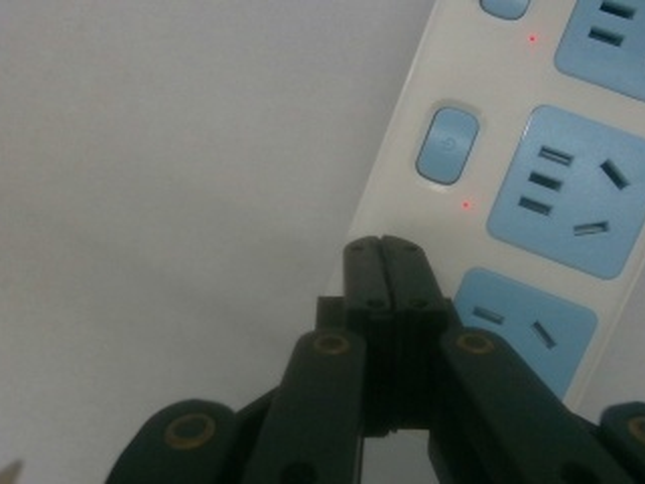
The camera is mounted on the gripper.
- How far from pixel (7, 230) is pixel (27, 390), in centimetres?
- 5.9 cm
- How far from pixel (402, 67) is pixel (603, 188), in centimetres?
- 6.9 cm
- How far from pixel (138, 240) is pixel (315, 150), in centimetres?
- 6.9 cm
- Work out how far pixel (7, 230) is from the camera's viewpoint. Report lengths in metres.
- 0.160 m
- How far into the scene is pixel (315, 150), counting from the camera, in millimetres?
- 142 mm
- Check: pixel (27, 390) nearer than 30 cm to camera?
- Yes
